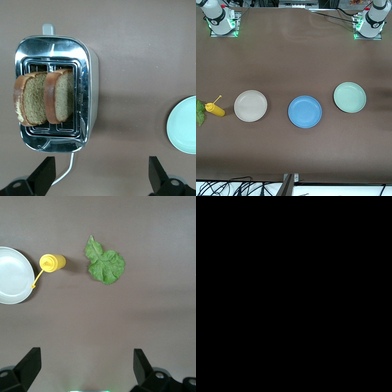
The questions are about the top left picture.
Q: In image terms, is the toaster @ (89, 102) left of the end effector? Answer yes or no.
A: Yes
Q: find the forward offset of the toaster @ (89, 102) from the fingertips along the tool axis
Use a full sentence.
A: The remaining forward travel before the fingers are even with the toaster @ (89, 102) is 17.2 cm.
